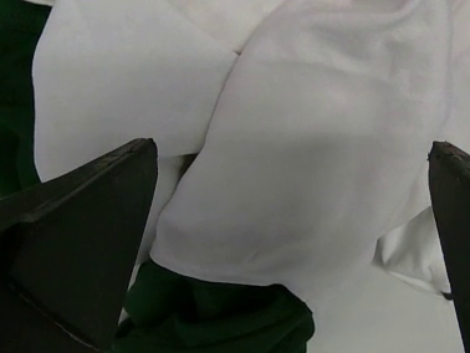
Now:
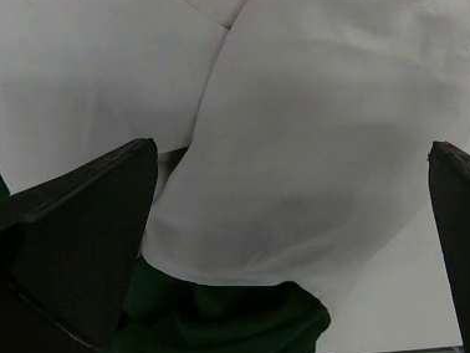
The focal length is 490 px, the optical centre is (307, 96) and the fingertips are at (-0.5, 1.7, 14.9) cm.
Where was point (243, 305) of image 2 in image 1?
[237, 305]
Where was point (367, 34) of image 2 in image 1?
[348, 57]
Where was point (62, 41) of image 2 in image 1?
[103, 61]
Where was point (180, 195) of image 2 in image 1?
[188, 197]
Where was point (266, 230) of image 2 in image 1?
[260, 230]
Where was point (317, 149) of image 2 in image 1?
[306, 157]
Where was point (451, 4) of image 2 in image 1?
[411, 33]
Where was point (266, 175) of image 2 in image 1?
[262, 180]
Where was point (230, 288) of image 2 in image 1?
[227, 286]
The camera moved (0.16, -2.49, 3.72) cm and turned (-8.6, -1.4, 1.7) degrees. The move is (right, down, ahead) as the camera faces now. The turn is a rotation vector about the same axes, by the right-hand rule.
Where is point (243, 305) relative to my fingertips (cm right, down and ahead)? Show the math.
Match in image 1: (237, 305)
Lens distortion: small
With the camera's turn undone = (237, 305) rotated by (8.6, 1.4, -1.7) degrees = (257, 224)
Parallax in y = 224 - 305 = -81 px
Pixels from centre = 224 - 96 = 128 px
Depth = (focal length · move down - pixels from centre · move ahead) / parallax = (490 · (-2.49) - 128 · 3.72) / (-81) = (-1220.1 - 476.16) / (-81) = -1696.26 / (-81) = 20.9 cm
Right of the camera = (x - centre x) · depth / focal length = (243 - 307) · 20.9 / 490 = -2.7 cm
Down from the camera = (y - centre y) · depth / focal length = (305 - 96) · 20.9 / 490 = 8.9 cm
Offset = (right, down, depth) - fingertips = (-2.7, 8.9, 20.9) - (-0.5, 1.7, 14.9) = (-2.2, 7.2, 6.0) cm
Between the fingers? no
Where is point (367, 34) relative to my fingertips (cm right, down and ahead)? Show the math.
Match in image 1: (348, 57)
Lens distortion: small
With the camera's turn undone = (348, 57) rotated by (8.6, 1.4, -1.7) degrees = (359, -20)
Parallax in y = -20 - 34 = -54 px
Pixels from centre = -20 - 96 = -116 px
Depth = (focal length · move down - pixels from centre · move ahead) / parallax = (490 · (-2.49) - (-116) · 3.72) / (-54) = (-1220.1 - (-431.52)) / (-54) = -788.58 / (-54) = 14.6 cm
Right of the camera = (x - centre x) · depth / focal length = (367 - 307) · 14.6 / 490 = 1.8 cm
Down from the camera = (y - centre y) · depth / focal length = (34 - 96) · 14.6 / 490 = -1.8 cm
Offset = (right, down, depth) - fingertips = (1.8, -1.8, 14.6) - (-0.5, 1.7, 14.9) = (2.3, -3.5, -0.3) cm
Between the fingers? no
